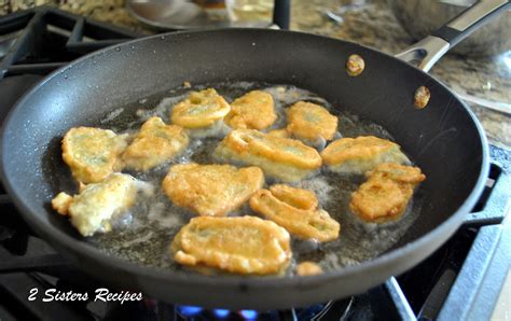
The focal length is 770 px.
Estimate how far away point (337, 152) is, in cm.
57.3
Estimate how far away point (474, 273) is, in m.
0.51
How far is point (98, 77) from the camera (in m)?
0.62
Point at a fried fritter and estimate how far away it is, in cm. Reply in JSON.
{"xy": [233, 245], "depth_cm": 47.5}
